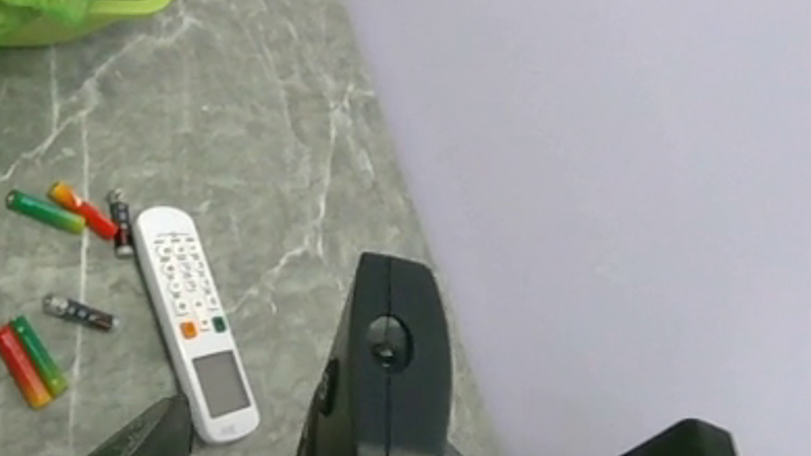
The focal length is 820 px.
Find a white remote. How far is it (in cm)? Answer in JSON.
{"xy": [194, 327], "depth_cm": 47.5}
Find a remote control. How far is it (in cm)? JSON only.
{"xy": [375, 423], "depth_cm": 9.6}
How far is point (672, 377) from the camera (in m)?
0.71
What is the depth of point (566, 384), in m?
0.76
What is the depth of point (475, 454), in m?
0.73
